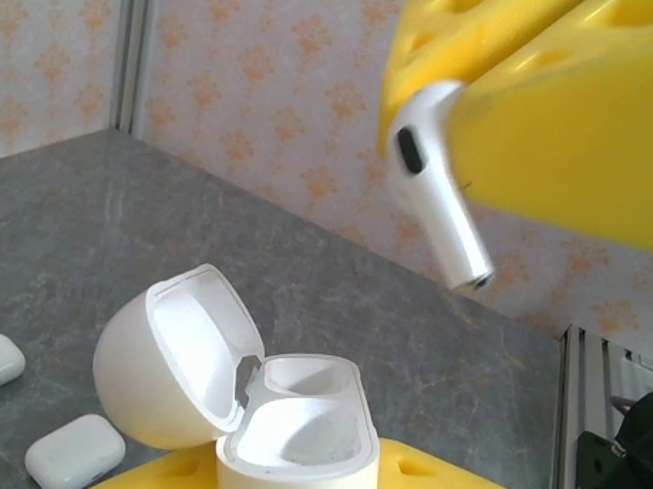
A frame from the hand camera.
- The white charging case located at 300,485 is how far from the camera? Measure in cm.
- 6.2 centimeters
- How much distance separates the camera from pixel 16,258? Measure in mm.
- 523 millimeters
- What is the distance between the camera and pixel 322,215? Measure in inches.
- 32.5 inches
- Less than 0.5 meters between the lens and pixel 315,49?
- No
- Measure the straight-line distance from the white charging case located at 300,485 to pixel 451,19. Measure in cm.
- 8.0 centimeters
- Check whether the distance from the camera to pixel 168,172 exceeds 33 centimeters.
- Yes
